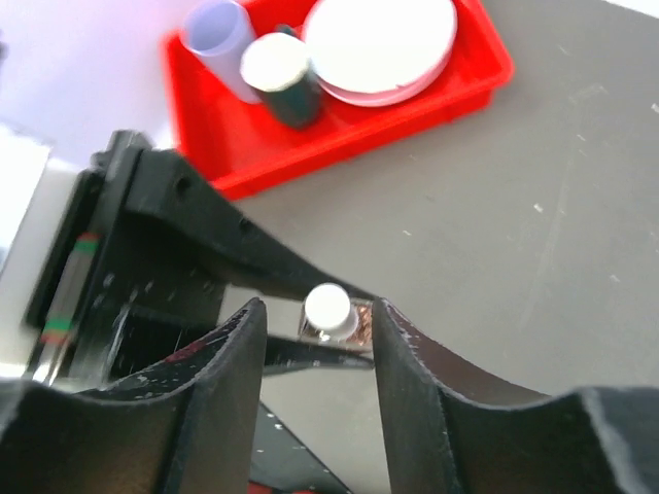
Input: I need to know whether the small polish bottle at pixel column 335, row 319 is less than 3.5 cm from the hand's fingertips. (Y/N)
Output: Y.
